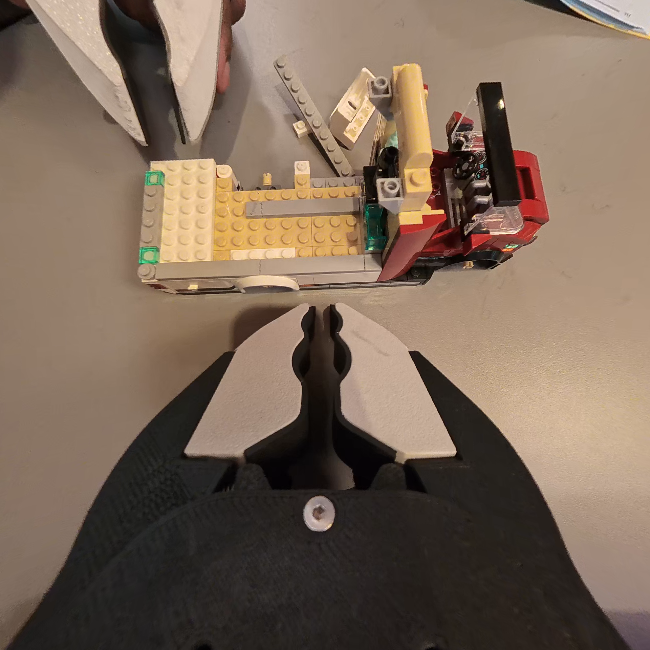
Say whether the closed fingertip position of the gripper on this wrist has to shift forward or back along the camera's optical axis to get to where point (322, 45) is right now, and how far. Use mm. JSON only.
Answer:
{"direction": "forward", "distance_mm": 36}

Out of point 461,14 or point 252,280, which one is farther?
point 461,14

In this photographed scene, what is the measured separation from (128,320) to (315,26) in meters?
0.225

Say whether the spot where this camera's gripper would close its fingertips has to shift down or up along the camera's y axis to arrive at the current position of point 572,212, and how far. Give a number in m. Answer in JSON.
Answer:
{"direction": "up", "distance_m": 0.056}

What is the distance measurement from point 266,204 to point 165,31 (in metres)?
0.069

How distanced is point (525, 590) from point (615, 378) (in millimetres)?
155

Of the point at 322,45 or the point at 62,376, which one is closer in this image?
the point at 62,376

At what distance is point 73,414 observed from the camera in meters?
0.139

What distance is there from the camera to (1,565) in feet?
0.416

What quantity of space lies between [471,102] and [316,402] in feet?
0.666

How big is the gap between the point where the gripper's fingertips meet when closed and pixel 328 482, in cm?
8.6

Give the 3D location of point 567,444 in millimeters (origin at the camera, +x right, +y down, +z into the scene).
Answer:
(119, 59, 134)

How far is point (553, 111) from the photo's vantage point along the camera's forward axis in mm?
169

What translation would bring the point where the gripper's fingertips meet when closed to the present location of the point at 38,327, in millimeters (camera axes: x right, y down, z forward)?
(-154, 10, 3)

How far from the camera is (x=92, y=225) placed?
15.8 cm

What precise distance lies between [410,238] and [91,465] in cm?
18.1

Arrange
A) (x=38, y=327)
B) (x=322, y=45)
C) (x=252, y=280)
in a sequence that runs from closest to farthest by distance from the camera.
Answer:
1. (x=252, y=280)
2. (x=38, y=327)
3. (x=322, y=45)

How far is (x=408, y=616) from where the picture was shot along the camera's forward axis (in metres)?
0.039

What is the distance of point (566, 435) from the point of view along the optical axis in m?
0.135

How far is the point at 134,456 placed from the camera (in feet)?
0.207

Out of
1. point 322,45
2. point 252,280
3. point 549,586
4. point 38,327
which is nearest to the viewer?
point 549,586

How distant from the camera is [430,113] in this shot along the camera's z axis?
0.170 m

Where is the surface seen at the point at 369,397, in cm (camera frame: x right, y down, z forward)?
(1.3, 2.1, 7.8)

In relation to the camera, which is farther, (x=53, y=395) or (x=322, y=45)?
(x=322, y=45)

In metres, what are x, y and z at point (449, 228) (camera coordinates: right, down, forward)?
(0.054, -0.042, 0.118)

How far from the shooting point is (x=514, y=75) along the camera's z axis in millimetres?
174

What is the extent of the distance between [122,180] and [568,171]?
26.6 centimetres
